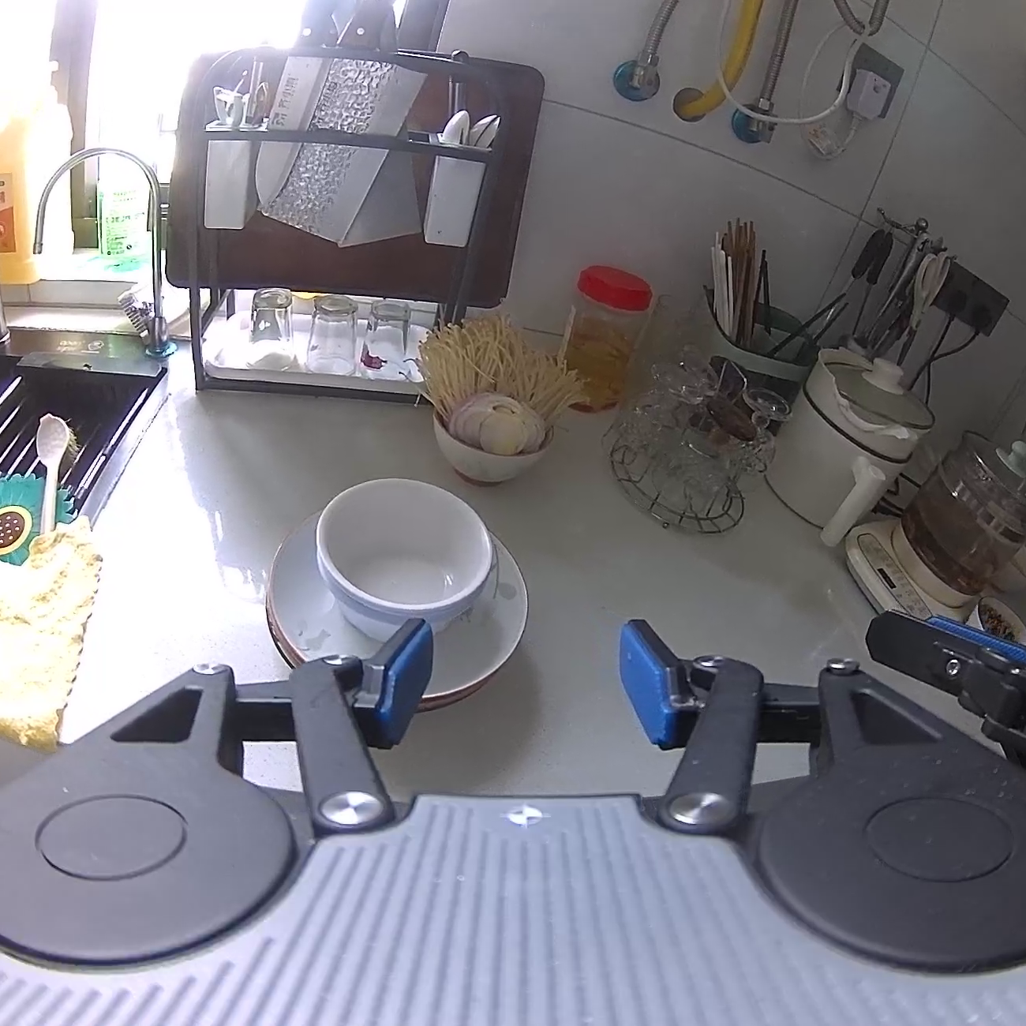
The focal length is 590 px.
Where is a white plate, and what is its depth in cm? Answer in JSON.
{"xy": [307, 625], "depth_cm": 38.8}
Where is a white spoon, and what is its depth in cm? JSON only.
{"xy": [53, 432], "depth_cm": 52.3}
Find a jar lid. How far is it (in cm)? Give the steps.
Pixel: (609, 286)
Edge pixels: (579, 275), (650, 300)
Apparent size = sqrt((650 - 579)^2 + (300 - 275)^2) = 75 px
Actual size: about 9.0 cm
Depth = focal length * actual size / apparent size = 590 * 9.0 / 75 = 70.8 cm
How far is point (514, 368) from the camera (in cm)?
56.8
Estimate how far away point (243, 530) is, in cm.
46.4
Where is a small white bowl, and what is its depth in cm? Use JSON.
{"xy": [403, 550], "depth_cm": 44.6}
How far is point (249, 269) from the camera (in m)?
0.581
